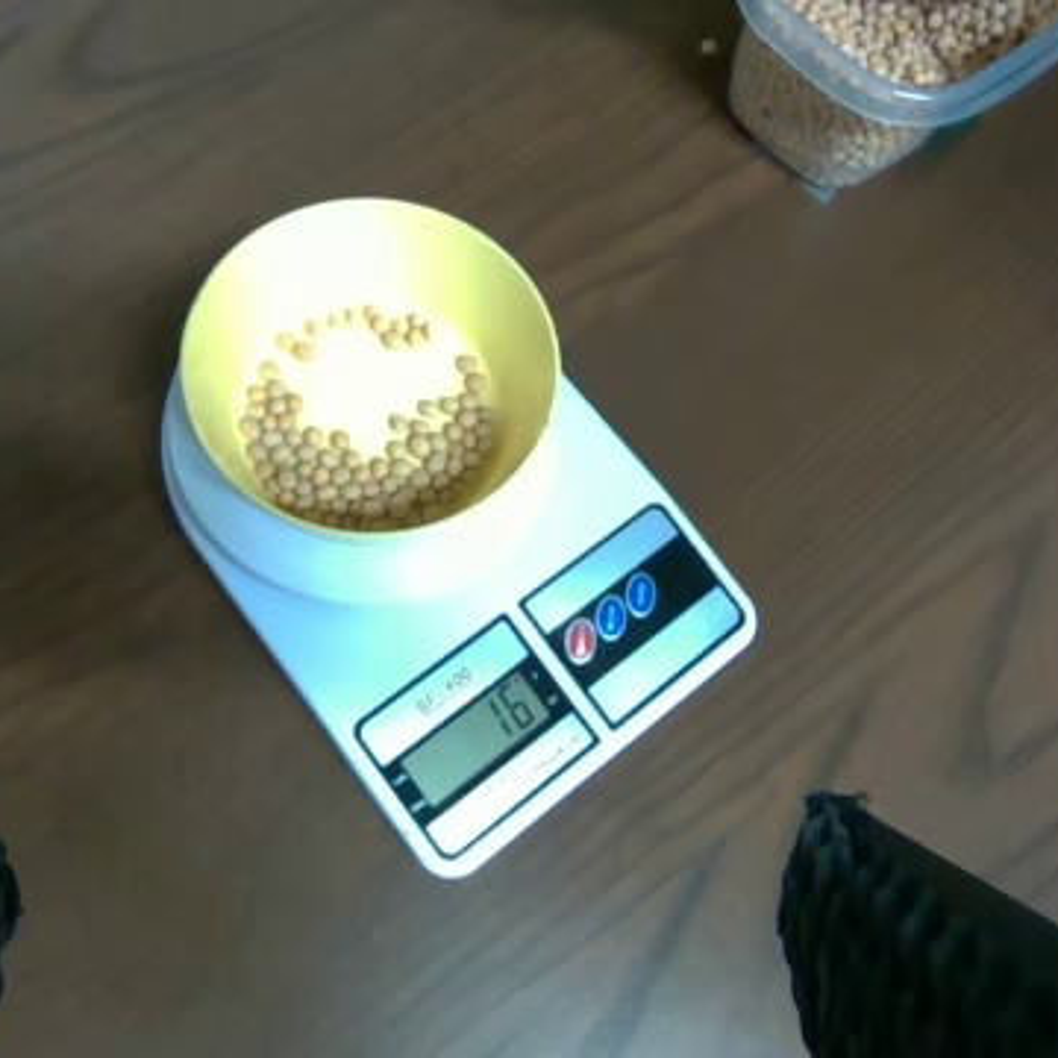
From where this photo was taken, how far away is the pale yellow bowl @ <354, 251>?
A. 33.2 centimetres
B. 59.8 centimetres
A.
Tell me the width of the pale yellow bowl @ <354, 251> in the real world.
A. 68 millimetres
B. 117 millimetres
B.
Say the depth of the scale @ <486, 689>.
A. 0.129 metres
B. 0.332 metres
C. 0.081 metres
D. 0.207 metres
B.
